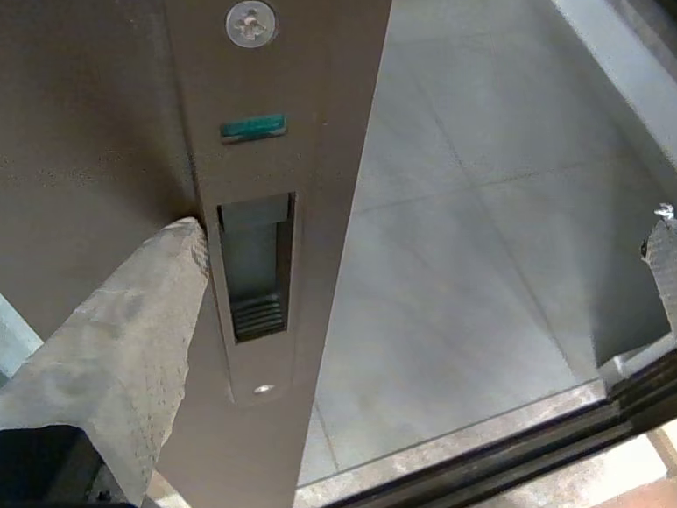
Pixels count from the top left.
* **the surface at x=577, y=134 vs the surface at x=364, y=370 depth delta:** 0.40 meters
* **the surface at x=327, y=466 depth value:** 1.22 meters
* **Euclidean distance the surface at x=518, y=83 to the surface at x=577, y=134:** 0.26 meters
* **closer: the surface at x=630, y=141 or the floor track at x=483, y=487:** the floor track at x=483, y=487
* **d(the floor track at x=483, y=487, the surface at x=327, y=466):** 0.34 meters
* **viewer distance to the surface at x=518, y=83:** 1.81 meters
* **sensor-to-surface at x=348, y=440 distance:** 1.25 meters
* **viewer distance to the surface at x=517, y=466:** 1.21 meters
